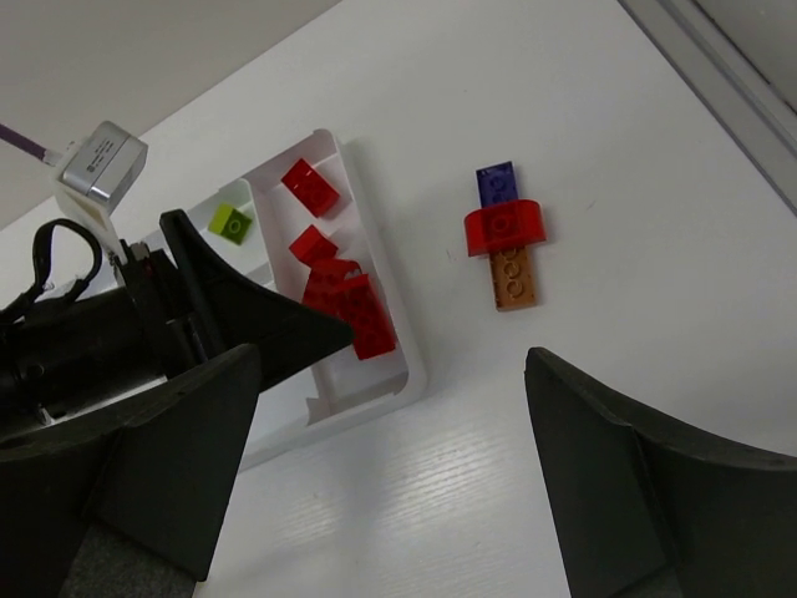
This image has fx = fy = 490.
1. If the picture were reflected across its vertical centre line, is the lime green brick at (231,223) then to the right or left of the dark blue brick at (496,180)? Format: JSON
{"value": "right"}
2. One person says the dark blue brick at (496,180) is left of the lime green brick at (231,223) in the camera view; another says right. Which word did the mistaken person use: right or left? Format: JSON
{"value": "left"}
